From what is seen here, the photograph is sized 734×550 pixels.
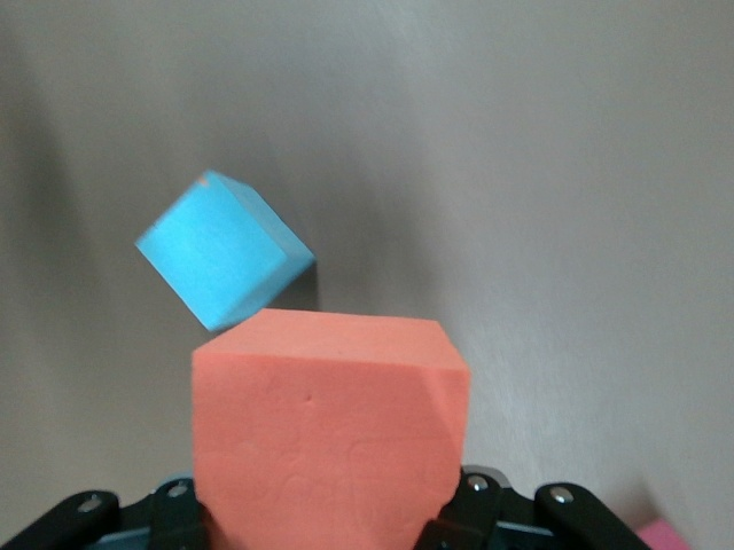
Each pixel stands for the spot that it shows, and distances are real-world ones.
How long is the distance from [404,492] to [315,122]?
23.2cm

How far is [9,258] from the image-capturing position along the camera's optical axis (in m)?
0.307

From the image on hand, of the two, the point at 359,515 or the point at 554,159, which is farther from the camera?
the point at 554,159

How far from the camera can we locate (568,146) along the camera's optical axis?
10.30 inches

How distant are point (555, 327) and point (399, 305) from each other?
0.309ft

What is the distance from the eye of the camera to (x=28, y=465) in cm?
30.8

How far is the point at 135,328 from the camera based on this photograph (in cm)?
29.7

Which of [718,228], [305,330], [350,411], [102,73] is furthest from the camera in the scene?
[102,73]

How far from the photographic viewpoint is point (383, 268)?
27.6cm

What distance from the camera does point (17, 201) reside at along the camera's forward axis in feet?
1.003

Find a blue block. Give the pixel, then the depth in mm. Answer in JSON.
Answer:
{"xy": [224, 265], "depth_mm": 228}

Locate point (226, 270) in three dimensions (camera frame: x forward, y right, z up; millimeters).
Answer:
(227, -73, 3)

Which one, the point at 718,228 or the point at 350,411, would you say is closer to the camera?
the point at 350,411

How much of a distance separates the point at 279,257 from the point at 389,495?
5.58 inches

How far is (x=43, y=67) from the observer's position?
0.299 m

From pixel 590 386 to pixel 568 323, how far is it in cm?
4.0

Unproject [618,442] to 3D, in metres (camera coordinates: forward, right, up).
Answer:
(0.261, 0.148, -0.099)

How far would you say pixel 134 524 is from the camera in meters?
0.105

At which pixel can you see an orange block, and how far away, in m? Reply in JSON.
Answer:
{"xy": [326, 435], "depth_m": 0.107}
